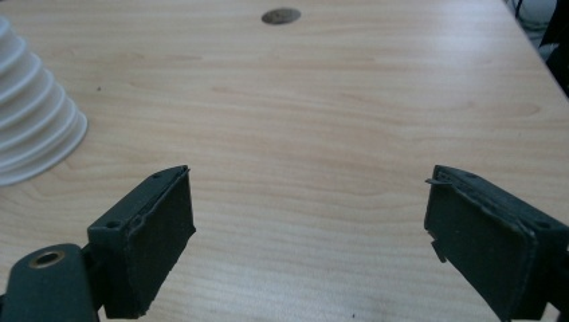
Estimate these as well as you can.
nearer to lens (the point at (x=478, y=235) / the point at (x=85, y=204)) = point at (x=478, y=235)
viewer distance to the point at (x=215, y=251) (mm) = 160
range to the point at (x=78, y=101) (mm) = 276
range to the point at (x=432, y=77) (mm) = 244
